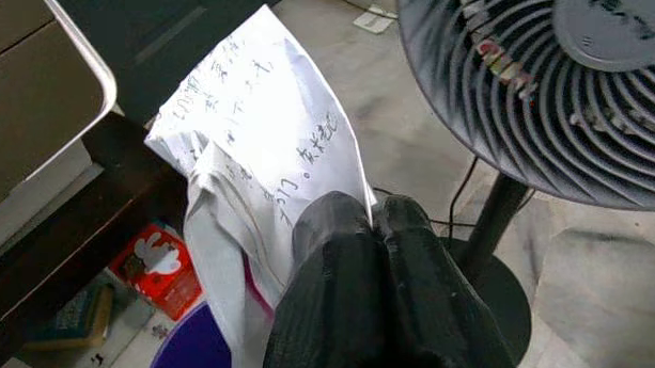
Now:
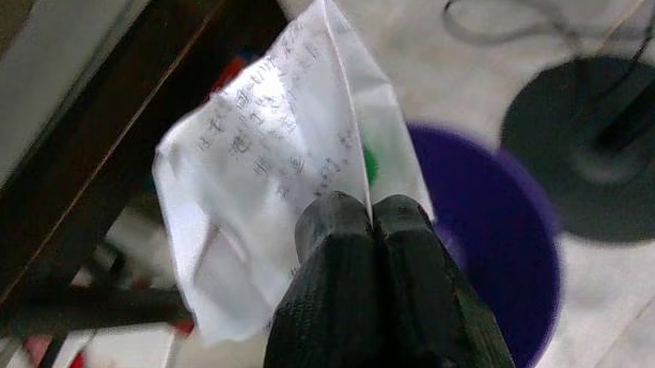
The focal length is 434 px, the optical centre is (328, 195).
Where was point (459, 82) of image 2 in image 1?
hidden
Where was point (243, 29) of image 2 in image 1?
[160, 204]
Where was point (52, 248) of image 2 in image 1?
out of view
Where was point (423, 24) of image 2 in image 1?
hidden
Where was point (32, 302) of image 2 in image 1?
out of view
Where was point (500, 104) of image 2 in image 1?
hidden
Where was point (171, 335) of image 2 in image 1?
out of view
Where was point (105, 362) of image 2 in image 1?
out of view
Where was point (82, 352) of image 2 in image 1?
out of view
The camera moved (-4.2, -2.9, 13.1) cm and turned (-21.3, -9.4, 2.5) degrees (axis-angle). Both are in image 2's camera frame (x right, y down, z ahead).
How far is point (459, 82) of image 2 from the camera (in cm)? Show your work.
Match in image 1: hidden, so can't triangulate
Depth by eye ≈ 74.2 cm
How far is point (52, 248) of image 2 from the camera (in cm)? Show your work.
Match in image 1: out of view, so can't triangulate
Depth by eye ≈ 34.1 cm
